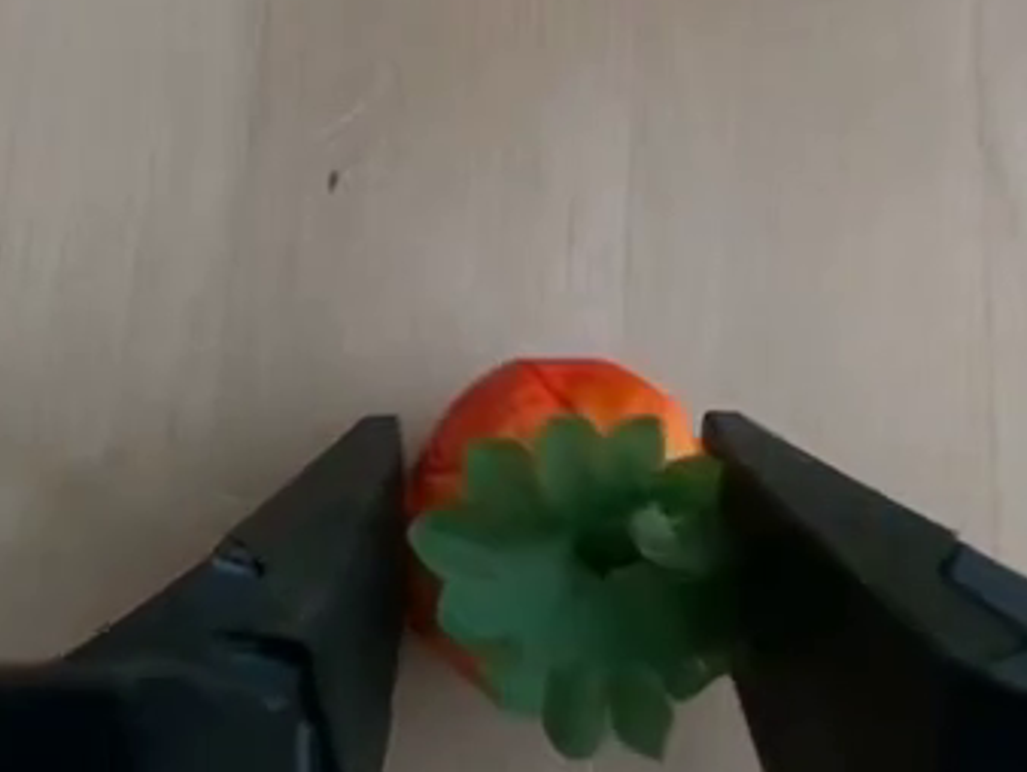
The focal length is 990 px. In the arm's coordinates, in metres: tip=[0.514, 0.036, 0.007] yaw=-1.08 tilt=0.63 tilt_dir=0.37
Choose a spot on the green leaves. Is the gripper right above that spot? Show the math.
Green leaves: at (697, 527)
Where the gripper would land: (537, 473)
Offset right in the image ≈ 0.010 m
Offset up in the image ≈ -0.007 m
Image right, in the arm's axes = (cos(yaw), sin(yaw)) = (cos(-1.08), sin(-1.08)) = (0.471, -0.882)
Image up, in the arm's axes = (-sin(yaw), cos(yaw)) = (0.882, 0.471)
Move = offset right × image right + offset up × image up = 0.010 × (0.471, -0.882) + (-0.007) × (0.882, 0.471) = (-0.001, -0.012) m
New position = tip + move = (0.514, 0.036) + (-0.001, -0.012) = (0.513, 0.024) m
Distance to move = √((-0.001)² + (-0.012)²) = 0.012 m
Lined up (within 0.02 m)? 0.012 < 0.02, so yes
